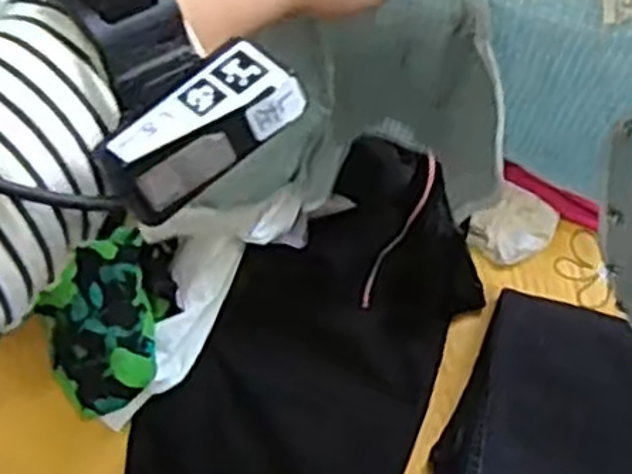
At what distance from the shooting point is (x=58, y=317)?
3.030 feet

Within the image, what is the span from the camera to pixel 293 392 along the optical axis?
3.103 ft

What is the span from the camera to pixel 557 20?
0.46m

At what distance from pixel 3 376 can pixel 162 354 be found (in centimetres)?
16.8

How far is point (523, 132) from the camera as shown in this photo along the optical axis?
67.2cm

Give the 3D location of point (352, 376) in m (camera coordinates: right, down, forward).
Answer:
(0.041, 0.145, 0.943)

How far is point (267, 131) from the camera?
0.32 m

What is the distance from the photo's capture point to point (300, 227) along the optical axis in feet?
3.02

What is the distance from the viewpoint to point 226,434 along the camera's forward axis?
937 millimetres

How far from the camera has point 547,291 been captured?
3.242 ft

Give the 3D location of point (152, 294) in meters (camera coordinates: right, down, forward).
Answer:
(-0.158, 0.058, 0.927)

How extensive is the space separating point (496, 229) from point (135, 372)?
0.41m

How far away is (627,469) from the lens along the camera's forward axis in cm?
87.8

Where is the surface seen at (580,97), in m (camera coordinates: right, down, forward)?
(0.164, -0.085, 0.559)
